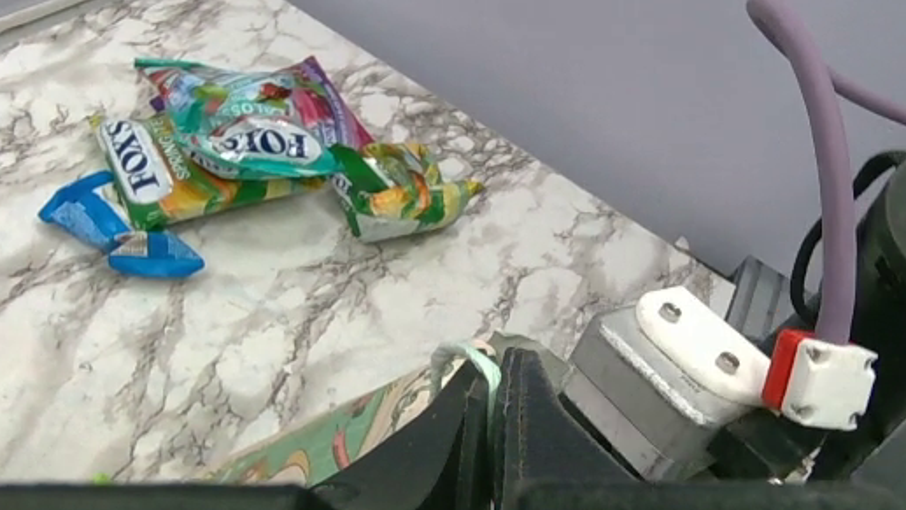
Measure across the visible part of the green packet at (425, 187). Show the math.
Real size ≈ 13.2 cm
Edges: (338, 195), (481, 183)
Size in the image = √((481 - 338)² + (195 - 183)²) = 144 px
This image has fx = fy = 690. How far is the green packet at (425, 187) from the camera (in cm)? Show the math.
Depth = focal length × real size / size in the image = 690 × 13.2 / 144 = 63.2 cm
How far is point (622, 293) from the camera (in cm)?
70.0
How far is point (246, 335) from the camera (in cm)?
52.5
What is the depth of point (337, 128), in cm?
64.5
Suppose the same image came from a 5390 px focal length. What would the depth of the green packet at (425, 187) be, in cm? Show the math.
Depth = focal length × real size / size in the image = 5390 × 13.2 / 144 = 494.1 cm
